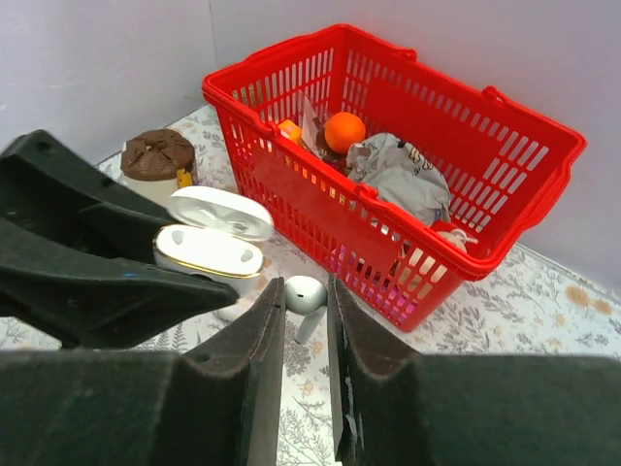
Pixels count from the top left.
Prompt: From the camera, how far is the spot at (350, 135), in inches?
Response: 26.9 in

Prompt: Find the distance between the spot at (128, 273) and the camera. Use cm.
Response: 17.6 cm

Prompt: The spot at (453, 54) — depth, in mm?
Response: 594 mm

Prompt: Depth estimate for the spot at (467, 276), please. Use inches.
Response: 14.7 in

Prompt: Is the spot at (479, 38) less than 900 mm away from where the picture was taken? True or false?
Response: True

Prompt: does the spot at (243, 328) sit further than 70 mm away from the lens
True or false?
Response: True

